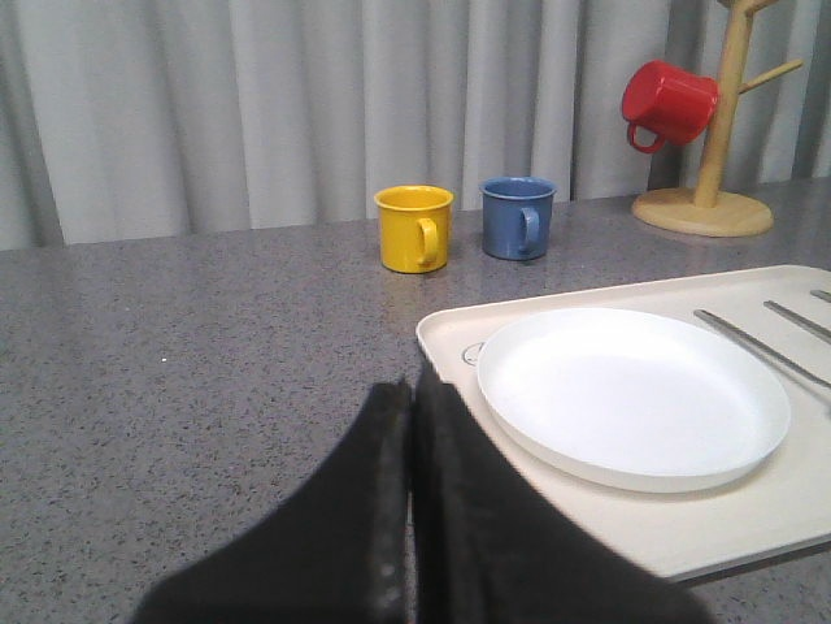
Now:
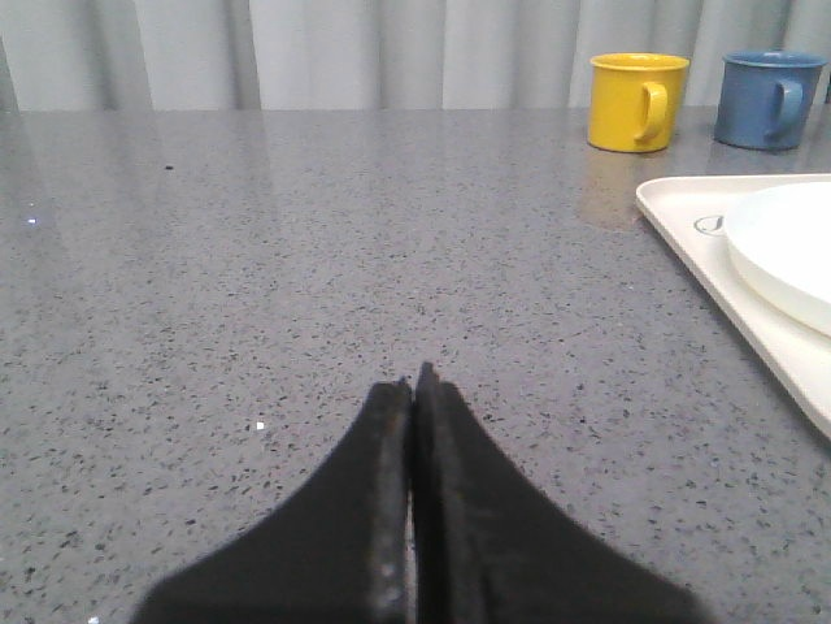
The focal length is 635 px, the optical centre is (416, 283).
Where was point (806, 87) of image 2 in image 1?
[542, 214]
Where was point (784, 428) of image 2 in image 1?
hidden
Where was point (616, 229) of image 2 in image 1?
[402, 368]
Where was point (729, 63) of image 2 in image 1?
[485, 194]
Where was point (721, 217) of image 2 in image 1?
[482, 344]
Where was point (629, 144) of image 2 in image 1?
[414, 267]
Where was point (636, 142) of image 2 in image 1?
[420, 265]
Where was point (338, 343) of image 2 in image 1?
[162, 543]
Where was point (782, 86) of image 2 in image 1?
[524, 214]
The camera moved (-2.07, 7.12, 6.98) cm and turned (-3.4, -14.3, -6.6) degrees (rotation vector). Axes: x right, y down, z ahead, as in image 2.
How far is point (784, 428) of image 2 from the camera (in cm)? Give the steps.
Match in image 1: hidden, so can't triangulate
Depth by eye ≈ 22.0 cm
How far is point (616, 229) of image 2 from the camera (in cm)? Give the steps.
Match in image 1: (402, 368)
Lens distortion: small
Without the rotation = (402, 368) rotated by (3.4, 14.3, 6.6) degrees = (554, 338)
Parallax in y = 338 − 229 = 109 px
Pixels from centre = 338 − 283 = 55 px
Depth = (focal length × move down − pixels from centre × move ahead) / parallax = (635 × 7.12 − 55 × 6.98) / 109 = (4521.2 − 383.9) / 109 = 4137.3 / 109 = 38.0 cm
